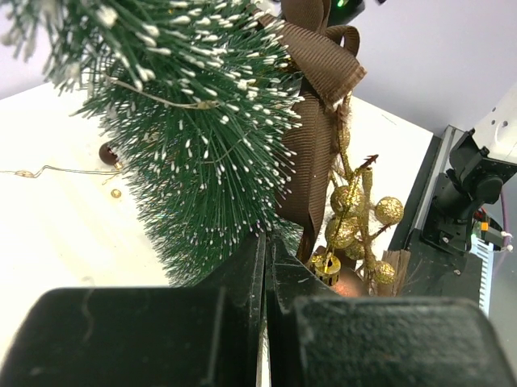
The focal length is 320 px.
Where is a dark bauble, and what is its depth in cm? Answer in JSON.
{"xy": [107, 153], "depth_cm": 47.9}
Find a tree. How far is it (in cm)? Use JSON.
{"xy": [187, 84], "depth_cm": 9.6}
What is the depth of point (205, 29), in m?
0.092
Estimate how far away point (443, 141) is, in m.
0.722
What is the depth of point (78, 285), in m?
0.373
